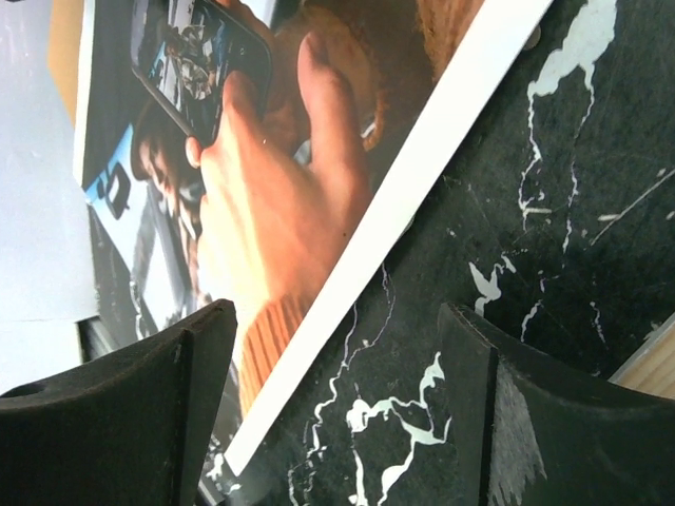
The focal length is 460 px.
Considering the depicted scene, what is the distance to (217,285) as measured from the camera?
0.869 feet

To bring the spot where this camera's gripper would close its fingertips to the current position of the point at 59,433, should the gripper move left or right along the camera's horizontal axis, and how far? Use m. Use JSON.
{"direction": "left", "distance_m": 0.036}

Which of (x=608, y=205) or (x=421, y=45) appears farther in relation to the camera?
(x=421, y=45)

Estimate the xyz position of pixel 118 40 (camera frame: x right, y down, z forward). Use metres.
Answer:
(-0.135, -0.132, 0.288)

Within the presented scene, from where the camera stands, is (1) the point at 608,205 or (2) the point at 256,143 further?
(2) the point at 256,143

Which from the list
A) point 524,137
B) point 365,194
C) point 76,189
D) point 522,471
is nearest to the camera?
point 522,471

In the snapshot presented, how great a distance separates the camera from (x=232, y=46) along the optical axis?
0.207 meters

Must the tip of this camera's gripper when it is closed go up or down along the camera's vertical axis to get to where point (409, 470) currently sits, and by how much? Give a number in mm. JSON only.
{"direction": "down", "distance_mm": 70}

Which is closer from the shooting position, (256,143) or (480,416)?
(480,416)

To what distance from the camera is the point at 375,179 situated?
0.529 ft

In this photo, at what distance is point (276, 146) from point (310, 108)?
0.027 meters

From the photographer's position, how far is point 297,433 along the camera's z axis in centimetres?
24.3

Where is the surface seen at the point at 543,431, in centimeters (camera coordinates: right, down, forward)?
(3.1, 2.7, 6.6)

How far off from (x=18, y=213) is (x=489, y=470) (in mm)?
491

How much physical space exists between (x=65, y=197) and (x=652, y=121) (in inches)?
19.71

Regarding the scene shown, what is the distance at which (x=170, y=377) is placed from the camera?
0.098 m

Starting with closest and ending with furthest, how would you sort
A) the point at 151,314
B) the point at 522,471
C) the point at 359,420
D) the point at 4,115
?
the point at 522,471
the point at 359,420
the point at 151,314
the point at 4,115

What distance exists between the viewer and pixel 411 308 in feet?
0.540

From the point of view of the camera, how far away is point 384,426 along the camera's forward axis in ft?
0.623

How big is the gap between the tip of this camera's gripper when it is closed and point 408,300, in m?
0.031

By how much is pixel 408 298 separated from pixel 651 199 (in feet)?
0.274

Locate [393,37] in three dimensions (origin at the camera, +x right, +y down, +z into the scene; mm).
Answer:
(18, -68, 143)

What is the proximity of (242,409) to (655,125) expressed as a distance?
0.243 meters

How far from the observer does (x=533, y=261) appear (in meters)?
0.127

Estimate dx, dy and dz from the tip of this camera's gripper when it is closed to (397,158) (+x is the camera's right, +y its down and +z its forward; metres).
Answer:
(0.021, -0.051, 0.003)

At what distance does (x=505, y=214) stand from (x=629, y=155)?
0.115 ft

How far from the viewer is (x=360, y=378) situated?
195 millimetres
